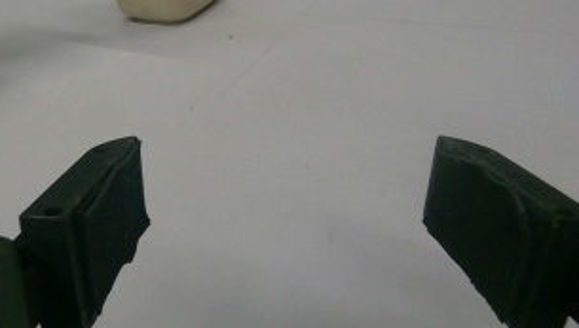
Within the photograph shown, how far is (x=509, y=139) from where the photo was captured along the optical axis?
208 millimetres

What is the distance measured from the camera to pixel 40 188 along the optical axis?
20.0 cm

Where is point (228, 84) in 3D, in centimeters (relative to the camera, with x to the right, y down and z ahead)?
(-4.0, -5.2, 26.3)

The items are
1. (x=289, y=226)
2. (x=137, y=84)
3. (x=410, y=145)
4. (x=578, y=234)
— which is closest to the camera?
(x=578, y=234)

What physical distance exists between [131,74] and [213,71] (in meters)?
0.061

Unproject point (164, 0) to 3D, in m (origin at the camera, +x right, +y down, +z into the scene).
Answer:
(-0.103, -0.135, 0.328)

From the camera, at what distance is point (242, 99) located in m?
0.248

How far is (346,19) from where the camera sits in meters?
0.324

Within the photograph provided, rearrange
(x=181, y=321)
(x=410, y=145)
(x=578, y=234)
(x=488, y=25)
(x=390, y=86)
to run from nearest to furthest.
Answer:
(x=578, y=234), (x=181, y=321), (x=410, y=145), (x=390, y=86), (x=488, y=25)

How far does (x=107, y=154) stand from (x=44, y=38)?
13.38 inches

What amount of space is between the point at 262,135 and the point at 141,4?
203 millimetres

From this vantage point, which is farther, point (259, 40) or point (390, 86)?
point (259, 40)

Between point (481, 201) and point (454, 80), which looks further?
point (454, 80)

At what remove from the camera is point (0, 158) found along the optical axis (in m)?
0.221

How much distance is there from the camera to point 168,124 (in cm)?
23.4

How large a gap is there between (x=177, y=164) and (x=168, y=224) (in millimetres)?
40

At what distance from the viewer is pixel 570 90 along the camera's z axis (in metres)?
0.235

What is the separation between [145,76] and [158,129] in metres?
0.069

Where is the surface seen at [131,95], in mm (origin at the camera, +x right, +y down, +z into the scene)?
(-104, -45, 262)

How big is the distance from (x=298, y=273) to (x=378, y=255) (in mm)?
31

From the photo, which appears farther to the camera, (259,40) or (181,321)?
(259,40)

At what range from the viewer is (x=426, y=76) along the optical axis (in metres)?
0.253

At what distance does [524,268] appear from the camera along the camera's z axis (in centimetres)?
7.5
